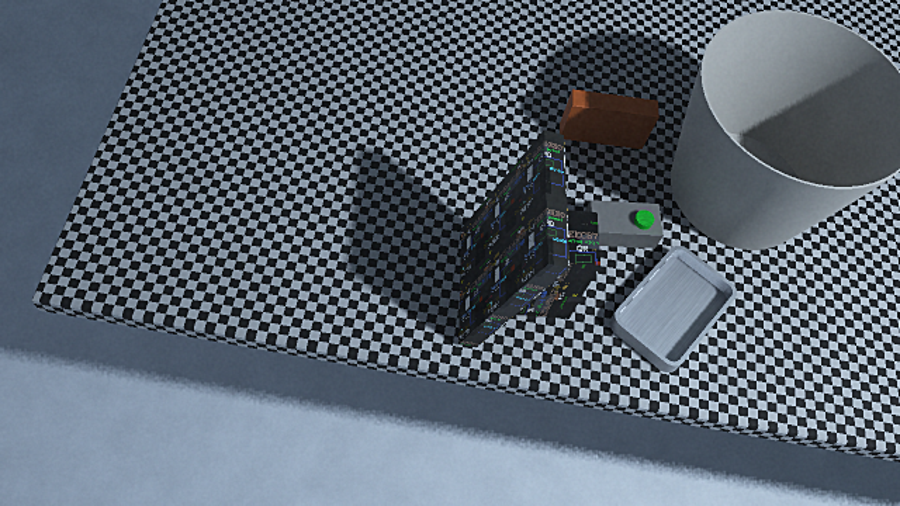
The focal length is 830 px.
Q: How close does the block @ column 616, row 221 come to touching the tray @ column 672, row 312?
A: 16 millimeters
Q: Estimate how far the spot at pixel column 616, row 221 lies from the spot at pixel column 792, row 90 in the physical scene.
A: 285 millimeters
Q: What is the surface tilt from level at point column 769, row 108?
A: 79 deg
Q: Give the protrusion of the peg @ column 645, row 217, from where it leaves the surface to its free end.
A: 9 millimeters
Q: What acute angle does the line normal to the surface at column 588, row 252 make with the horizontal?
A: 90 deg
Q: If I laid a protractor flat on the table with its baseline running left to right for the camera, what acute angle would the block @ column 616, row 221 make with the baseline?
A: 0 deg
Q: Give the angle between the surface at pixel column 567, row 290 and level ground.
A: 90 deg
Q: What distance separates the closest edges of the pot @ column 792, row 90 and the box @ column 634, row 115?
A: 30 millimeters
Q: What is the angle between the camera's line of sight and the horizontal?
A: 61 deg
